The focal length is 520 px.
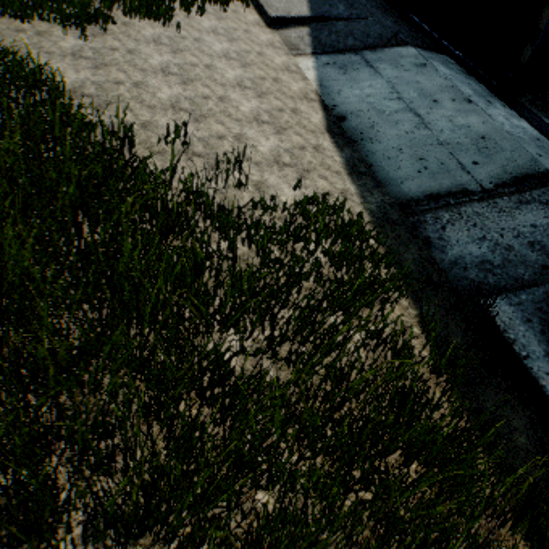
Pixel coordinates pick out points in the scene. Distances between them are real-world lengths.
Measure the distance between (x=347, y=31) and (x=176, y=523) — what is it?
9365mm

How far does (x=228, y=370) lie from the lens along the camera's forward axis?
3.41m

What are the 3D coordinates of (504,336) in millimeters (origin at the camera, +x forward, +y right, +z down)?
(4220, 2015, 540)

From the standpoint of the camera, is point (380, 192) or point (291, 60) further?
point (291, 60)

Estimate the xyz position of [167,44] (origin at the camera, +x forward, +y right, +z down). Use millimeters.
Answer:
(7733, -1447, -3299)

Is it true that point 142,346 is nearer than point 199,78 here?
Yes

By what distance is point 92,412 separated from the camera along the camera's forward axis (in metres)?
3.16

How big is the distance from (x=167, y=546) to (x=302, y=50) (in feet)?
27.5

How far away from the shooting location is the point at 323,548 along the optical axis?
2544 millimetres

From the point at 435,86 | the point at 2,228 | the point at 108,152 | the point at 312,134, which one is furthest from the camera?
the point at 435,86

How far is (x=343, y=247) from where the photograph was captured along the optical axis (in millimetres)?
4817

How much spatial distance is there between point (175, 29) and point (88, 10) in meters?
1.28

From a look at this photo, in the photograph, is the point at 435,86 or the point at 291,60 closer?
the point at 435,86

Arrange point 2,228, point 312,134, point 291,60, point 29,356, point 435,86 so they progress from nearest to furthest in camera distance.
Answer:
point 29,356 < point 2,228 < point 312,134 < point 435,86 < point 291,60

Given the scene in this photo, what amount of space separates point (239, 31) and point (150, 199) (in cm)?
598

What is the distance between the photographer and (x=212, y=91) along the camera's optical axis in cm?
693

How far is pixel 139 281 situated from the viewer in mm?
3796

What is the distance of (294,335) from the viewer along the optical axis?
3599 millimetres

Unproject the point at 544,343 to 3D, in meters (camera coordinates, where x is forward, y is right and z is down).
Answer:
(4.16, 2.37, 0.60)

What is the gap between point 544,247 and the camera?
522 centimetres

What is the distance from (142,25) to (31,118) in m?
3.79

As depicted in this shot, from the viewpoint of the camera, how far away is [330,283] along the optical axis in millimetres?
4104

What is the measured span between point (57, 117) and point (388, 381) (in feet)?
10.8
